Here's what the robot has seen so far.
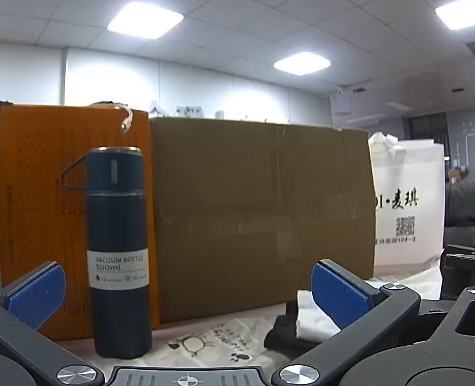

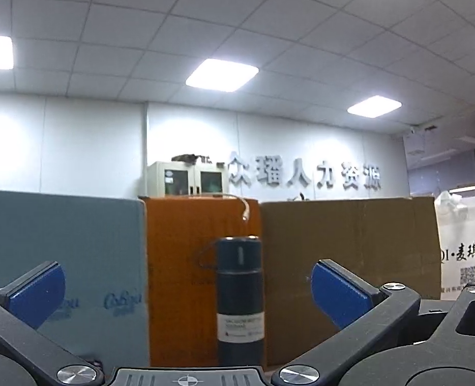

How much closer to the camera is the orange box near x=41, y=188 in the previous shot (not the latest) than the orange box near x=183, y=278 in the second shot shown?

0.16 m

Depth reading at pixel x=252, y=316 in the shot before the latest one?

0.51 m

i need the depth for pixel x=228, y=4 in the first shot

3.20 m

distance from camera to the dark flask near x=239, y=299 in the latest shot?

0.50 m

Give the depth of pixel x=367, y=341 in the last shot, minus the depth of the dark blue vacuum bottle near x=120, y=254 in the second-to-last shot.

-0.29 m

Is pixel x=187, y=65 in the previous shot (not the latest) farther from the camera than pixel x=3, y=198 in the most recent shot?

yep

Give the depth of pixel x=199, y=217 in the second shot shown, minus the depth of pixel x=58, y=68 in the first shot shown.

-3.09 m

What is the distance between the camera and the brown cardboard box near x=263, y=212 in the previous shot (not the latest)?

0.56 m

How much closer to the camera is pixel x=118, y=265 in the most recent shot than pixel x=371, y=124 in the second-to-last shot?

5.78 m

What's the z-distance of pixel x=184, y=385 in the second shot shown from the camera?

0.06 m

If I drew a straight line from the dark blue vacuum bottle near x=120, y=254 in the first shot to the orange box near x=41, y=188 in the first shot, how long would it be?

0.12 m

